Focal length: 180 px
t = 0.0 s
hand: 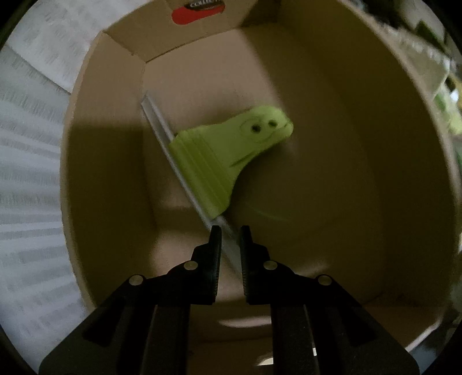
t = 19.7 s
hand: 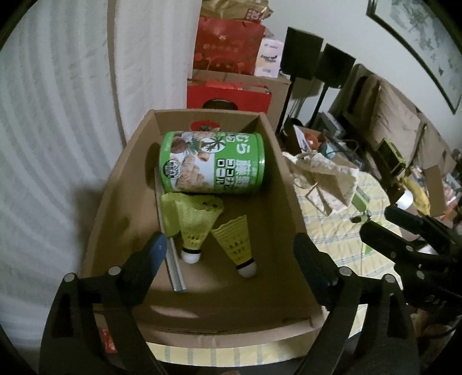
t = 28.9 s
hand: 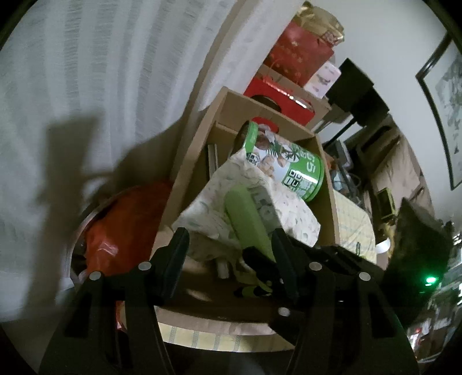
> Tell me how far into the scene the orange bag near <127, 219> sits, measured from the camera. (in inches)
11.9
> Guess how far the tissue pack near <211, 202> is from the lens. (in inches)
6.3
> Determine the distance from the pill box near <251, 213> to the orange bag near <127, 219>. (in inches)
10.6
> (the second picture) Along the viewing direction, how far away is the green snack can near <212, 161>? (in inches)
9.1
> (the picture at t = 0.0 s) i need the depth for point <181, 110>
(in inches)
6.5
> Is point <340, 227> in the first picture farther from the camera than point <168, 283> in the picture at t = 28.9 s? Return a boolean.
true
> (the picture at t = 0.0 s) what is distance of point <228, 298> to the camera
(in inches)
5.4
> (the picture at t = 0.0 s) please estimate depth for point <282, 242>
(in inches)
5.3
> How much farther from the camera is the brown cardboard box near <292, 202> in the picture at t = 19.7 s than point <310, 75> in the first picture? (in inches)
2.2
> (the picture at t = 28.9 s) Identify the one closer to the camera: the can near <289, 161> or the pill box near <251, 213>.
pill box
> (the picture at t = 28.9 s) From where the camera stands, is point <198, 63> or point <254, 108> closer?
point <198, 63>
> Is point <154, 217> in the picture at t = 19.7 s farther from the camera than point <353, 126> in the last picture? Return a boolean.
false
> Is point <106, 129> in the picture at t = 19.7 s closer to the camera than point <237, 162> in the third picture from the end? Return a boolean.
false
